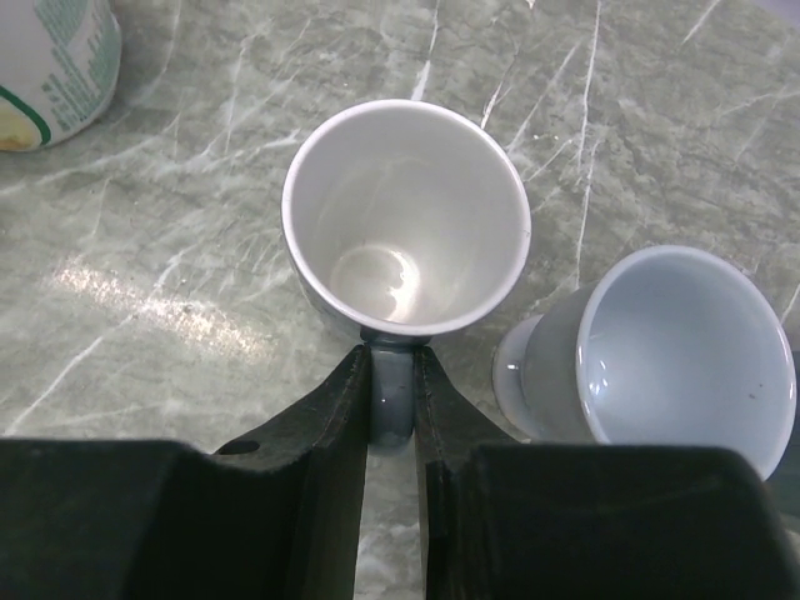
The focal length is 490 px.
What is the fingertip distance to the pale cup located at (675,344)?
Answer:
0.12 meters
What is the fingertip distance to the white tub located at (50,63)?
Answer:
0.17 meters
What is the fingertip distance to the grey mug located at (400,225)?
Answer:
0.05 meters
